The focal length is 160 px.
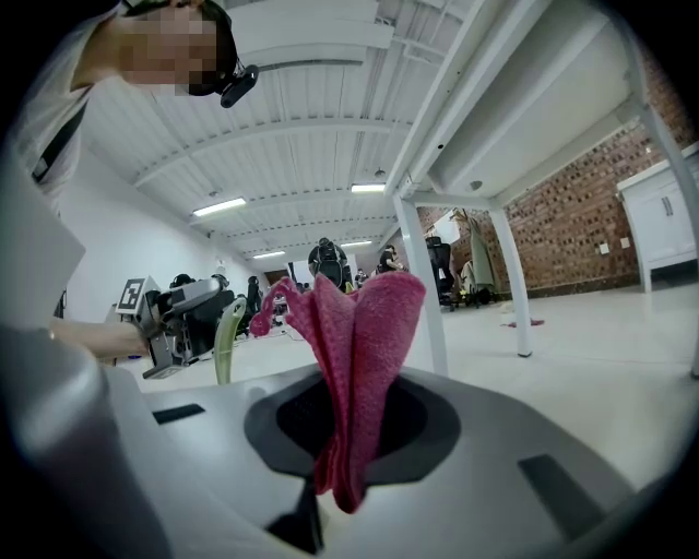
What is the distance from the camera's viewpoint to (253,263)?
5886 millimetres

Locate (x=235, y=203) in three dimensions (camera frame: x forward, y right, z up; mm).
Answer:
(2532, -2224, 1407)

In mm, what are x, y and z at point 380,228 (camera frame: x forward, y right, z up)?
(5750, 964, 1801)

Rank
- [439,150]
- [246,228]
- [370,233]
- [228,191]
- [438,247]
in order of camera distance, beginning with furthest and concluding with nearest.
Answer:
[370,233]
[246,228]
[228,191]
[438,247]
[439,150]

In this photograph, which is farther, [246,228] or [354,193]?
[246,228]

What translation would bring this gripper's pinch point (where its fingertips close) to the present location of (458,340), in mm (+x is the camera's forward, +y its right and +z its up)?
(869, 720, -369)

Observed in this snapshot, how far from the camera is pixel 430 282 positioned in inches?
17.64

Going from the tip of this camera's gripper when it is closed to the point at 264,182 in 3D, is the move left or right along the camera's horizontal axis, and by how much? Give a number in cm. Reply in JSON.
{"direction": "left", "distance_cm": 174.8}

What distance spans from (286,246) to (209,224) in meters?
2.817

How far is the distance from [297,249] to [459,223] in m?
5.355

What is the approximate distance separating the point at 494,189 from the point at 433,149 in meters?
0.450

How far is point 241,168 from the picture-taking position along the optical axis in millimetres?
2216

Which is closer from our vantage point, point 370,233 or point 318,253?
point 318,253

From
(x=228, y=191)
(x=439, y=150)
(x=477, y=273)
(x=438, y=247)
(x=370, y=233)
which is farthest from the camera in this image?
(x=370, y=233)

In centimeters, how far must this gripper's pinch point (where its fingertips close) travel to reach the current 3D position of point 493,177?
51.4

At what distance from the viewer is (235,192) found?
2.725 m

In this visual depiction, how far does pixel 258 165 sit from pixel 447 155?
3.188m

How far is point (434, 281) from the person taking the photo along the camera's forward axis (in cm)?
45.0

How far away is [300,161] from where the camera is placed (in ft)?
7.981

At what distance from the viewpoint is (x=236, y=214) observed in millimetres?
3388

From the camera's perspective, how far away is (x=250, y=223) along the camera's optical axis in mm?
3927

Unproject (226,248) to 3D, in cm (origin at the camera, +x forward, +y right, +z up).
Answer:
(449.8, -412.3, 97.6)

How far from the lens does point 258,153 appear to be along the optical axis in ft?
6.670

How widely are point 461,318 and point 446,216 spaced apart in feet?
5.507

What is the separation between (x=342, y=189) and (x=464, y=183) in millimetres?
3630

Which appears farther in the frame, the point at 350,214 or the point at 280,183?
the point at 350,214

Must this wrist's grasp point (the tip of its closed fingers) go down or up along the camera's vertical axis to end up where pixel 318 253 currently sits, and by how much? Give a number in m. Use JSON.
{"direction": "up", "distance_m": 0.422}
